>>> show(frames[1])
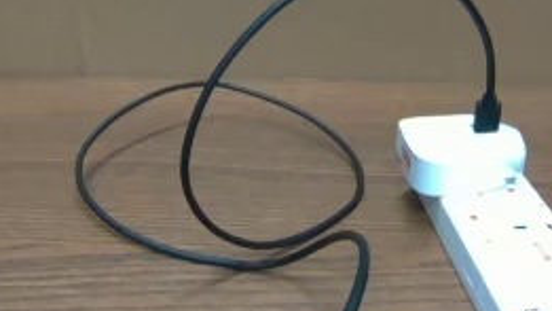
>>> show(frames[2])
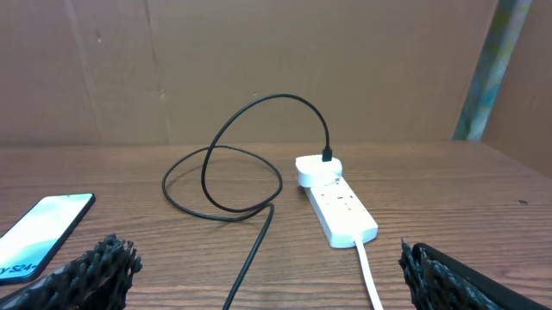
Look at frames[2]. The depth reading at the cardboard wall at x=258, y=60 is 0.558 metres.
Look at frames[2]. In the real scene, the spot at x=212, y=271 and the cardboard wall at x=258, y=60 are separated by 0.406 metres, point to point.
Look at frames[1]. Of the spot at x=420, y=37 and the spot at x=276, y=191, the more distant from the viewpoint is the spot at x=420, y=37.
